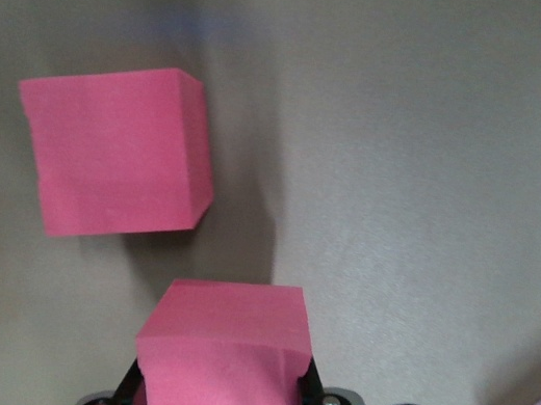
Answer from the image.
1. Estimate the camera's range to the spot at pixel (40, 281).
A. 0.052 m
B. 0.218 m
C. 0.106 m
B
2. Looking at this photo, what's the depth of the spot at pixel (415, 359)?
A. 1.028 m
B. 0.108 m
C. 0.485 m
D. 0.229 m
D
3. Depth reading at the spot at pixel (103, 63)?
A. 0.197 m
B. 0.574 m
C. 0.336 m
A
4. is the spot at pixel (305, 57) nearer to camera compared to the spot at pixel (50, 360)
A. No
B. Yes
B
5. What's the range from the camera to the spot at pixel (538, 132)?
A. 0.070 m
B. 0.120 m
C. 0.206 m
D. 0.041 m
C
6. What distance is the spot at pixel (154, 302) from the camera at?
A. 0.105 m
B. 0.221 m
B
